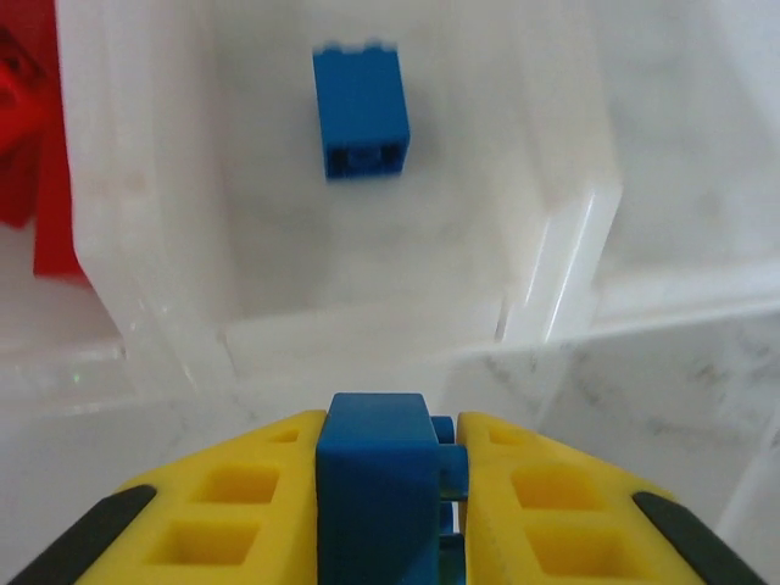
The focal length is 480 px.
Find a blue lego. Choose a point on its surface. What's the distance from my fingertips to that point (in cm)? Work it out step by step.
Where the fingertips would meet: at (393, 439), depth ~ 9.5 cm
Blue lego: at (363, 118), depth ~ 17.0 cm
Ahead = object depth - fingertip depth = 17.0 - 9.5 = 7.5 cm
Right of the fingertips ~ -1.0 cm
Down from the fingertips ~ -9.1 cm
Total distance = sqrt(ahead**2 + right**2 + down**2) = sqrt(7.5**2 + (-1.0)**2 + (-9.1)**2) = 11.8 cm
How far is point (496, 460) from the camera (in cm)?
7.2
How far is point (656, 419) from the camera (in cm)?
20.2
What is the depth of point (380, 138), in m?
0.17
